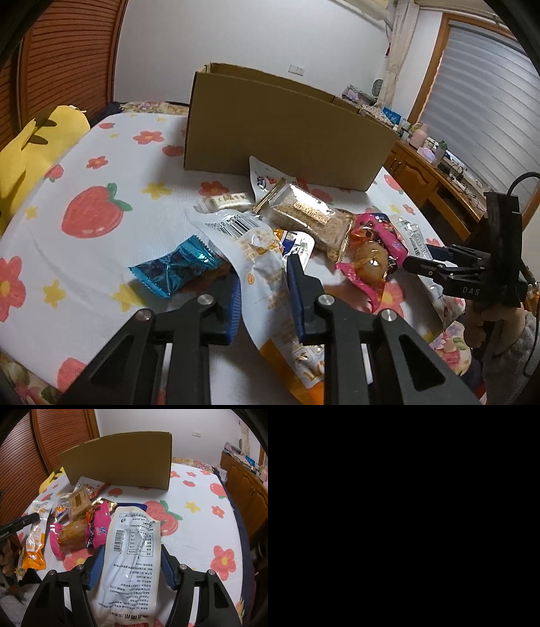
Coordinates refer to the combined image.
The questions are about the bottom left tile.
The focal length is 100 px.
Please report the distance between the lens and the large white snack bag at <132, 560>. Measure in mm.
96 mm
How far back from the lens is the spot at <110, 467>? Measure in mm.
207 mm
distance camera the pink wrapped cake at <80, 532>
Measure in mm.
129 mm
How far does the camera sit from the spot at <104, 442>? Measure in mm.
158 mm
Quick one: depth of the spot at <53, 527>? Measure in mm.
135 mm
please estimate depth for the spot at <88, 485>
Measure in mm.
242 mm
Please compute the straight-line distance between the spot at <53, 527> and the large white snack bag at <132, 560>. Measure in mm.
137 mm
